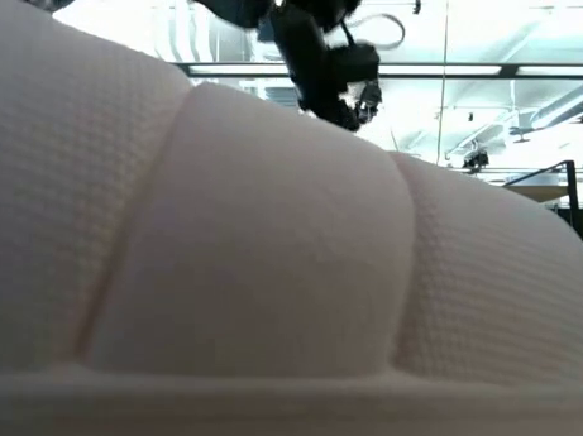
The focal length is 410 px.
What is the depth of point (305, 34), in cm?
48.6
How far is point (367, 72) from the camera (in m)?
0.540
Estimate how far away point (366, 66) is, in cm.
53.3
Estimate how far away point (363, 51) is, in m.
0.538
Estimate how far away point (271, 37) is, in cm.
47.1
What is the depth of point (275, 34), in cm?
46.8
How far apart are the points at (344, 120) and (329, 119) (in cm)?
2.0
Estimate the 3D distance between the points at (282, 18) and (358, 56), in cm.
11.6
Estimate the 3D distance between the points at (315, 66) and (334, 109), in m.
0.058
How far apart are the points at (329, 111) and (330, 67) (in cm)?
6.0
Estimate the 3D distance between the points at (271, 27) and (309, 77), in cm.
8.4
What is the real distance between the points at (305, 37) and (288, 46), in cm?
2.2
